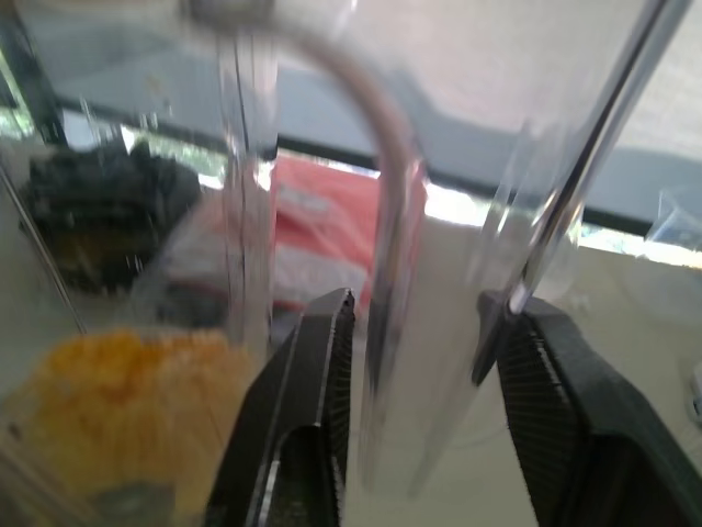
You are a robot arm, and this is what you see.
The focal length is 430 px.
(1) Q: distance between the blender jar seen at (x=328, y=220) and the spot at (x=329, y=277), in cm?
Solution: 7.7
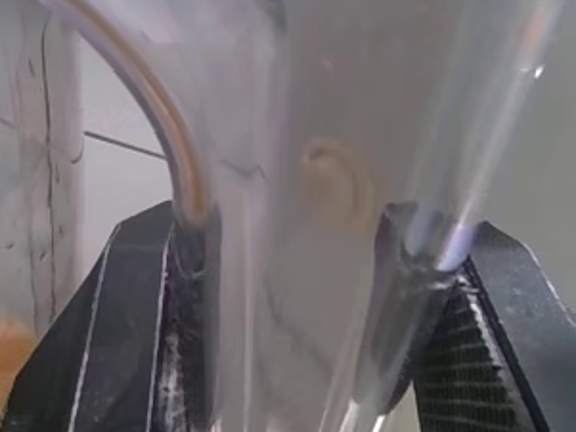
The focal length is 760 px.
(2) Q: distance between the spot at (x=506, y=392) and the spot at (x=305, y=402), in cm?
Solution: 2.3
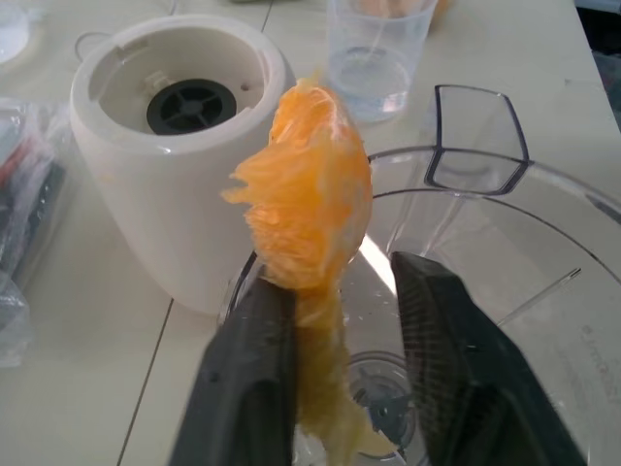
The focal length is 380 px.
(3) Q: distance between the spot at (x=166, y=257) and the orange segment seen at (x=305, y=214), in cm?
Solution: 15.8
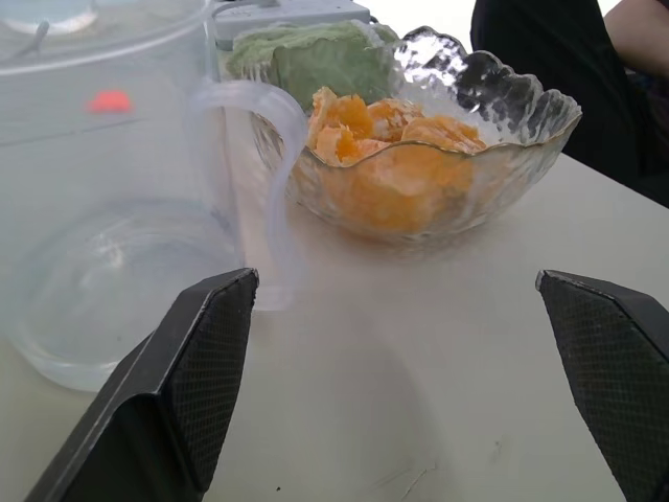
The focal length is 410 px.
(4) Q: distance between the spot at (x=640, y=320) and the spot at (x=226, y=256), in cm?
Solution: 14.2
